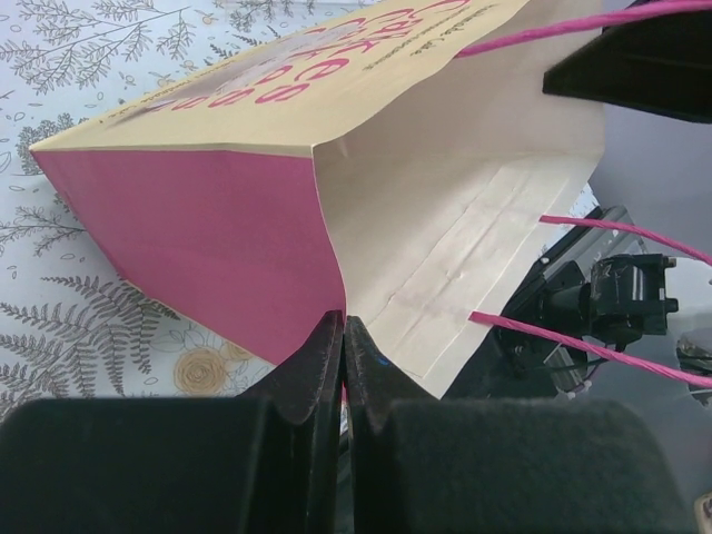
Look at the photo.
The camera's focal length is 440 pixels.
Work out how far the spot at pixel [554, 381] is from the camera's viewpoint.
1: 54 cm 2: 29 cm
1
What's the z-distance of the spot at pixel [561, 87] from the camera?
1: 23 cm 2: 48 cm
1
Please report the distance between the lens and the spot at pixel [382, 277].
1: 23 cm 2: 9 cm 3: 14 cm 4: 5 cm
1
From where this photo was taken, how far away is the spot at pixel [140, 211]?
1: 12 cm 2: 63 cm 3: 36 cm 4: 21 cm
4
